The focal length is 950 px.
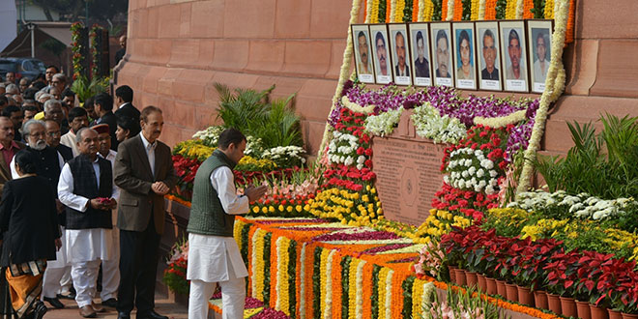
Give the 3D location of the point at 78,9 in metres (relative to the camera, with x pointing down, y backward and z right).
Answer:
(-11.48, -72.50, -18.35)

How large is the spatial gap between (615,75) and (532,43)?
0.93 metres

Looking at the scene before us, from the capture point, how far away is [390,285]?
7734mm

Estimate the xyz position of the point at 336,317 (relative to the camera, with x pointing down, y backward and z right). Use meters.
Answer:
(1.45, -8.72, 0.16)

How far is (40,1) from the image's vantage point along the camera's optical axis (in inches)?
2854

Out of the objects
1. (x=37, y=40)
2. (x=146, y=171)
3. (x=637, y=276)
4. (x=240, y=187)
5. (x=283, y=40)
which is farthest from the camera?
(x=37, y=40)

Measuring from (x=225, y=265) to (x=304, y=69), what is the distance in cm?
590

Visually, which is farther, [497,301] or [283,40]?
[283,40]

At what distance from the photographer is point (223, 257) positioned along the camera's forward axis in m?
8.05

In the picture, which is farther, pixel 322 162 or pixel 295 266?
pixel 322 162

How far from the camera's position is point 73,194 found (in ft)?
33.0

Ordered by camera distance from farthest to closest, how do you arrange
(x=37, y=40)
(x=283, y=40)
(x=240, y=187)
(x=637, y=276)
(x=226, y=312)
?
(x=37, y=40) > (x=283, y=40) > (x=240, y=187) > (x=226, y=312) > (x=637, y=276)

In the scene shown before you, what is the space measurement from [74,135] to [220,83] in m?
4.58

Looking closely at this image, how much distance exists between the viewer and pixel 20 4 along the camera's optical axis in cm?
7500

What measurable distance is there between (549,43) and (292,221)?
3.40 m

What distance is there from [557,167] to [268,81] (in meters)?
6.84

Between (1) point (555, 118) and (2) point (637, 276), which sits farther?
(1) point (555, 118)

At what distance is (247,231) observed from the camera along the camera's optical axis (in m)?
10.2

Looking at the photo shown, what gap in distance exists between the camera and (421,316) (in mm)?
7160

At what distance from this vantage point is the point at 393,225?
1032 cm

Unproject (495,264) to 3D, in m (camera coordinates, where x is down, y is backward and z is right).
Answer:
(0.74, -6.73, 1.25)

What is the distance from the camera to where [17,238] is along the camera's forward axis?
8.83m

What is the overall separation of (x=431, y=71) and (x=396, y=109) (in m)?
0.59
